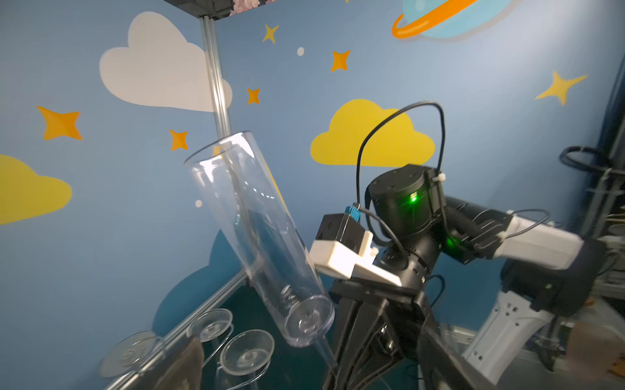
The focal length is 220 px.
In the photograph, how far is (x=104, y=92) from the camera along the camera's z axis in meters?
0.48

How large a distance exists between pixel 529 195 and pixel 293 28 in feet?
2.44

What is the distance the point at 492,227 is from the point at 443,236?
0.05m

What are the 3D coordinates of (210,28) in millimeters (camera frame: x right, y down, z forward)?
(-309, -555, 692)

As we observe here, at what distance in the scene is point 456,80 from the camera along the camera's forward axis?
52.6 centimetres

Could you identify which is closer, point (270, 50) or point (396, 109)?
point (396, 109)

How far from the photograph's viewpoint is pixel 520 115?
503 millimetres

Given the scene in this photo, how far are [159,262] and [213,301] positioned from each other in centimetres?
23.7

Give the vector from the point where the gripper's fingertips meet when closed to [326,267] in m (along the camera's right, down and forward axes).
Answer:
(0.016, -0.013, 0.079)

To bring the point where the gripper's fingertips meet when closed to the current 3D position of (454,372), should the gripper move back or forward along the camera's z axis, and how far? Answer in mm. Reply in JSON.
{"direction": "back", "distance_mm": 25}

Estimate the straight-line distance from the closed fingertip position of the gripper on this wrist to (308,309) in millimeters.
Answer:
58

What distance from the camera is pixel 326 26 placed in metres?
0.59

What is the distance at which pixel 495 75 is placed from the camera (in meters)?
0.50

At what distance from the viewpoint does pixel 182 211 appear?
2.239 feet

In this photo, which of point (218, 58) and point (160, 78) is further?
point (218, 58)

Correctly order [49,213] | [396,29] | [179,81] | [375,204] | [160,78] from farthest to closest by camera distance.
1. [179,81]
2. [160,78]
3. [396,29]
4. [49,213]
5. [375,204]

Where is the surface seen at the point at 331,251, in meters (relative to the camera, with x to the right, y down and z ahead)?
(0.019, 0.026, 0.171)

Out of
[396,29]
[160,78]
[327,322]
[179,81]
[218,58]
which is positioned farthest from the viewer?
[218,58]

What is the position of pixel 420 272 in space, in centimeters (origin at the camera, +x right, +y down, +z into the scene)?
(12.1, 5.6, 23.6)

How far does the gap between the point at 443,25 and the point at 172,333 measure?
1.04m

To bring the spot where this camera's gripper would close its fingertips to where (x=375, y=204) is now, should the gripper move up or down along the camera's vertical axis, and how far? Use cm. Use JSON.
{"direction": "up", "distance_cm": 6.4}

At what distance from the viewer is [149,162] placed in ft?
1.89

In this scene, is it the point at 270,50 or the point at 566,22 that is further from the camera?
the point at 270,50

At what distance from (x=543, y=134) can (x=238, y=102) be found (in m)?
0.84

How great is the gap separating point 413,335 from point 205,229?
733 mm

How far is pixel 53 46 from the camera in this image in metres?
0.40

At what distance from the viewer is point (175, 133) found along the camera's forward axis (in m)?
0.64
